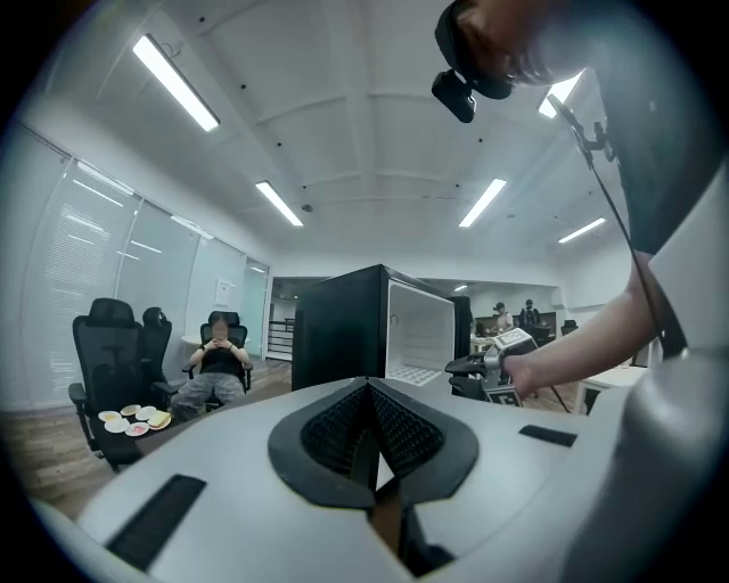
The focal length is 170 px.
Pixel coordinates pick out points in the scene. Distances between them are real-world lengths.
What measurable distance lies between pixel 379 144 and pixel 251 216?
2.975 meters

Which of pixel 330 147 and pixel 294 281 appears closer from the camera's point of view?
pixel 330 147

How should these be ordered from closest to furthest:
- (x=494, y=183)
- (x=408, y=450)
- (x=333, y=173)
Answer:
1. (x=408, y=450)
2. (x=494, y=183)
3. (x=333, y=173)

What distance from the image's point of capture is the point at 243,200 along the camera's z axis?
2.837 meters

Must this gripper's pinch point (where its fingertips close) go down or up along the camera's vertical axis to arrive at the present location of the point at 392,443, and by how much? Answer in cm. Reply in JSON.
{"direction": "down", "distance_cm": 2.8}

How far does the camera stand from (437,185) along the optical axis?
283.3 cm

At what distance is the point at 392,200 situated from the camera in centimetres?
331.1

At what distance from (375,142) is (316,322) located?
2.965m

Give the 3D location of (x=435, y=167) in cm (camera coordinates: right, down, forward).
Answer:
(122.4, -220.3, 245.9)

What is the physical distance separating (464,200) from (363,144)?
2194 millimetres

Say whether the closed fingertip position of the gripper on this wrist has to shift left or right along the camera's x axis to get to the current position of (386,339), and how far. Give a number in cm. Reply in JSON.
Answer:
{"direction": "right", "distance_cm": 2.8}

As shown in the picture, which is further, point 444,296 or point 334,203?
point 334,203

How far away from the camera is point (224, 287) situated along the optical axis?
2.643 meters

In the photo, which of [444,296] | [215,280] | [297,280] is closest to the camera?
[444,296]

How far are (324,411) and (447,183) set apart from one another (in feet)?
12.459

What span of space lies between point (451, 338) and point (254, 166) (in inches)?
141.24

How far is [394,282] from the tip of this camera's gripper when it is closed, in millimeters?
215

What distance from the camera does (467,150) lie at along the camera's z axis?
197.6 cm

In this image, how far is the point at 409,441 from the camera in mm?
67

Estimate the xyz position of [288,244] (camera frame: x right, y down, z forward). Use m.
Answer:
(-1.910, -1.287, 4.047)

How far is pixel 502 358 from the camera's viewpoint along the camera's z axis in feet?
0.854

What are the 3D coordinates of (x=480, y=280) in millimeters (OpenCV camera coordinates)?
(2601, -329, 3466)

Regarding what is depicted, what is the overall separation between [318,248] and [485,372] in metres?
4.069

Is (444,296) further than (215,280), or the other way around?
(215,280)

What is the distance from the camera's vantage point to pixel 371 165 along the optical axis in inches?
101.37

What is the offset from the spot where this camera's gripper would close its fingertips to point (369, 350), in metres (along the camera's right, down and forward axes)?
(0.000, 0.037, 0.164)

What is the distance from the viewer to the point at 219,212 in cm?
243.1
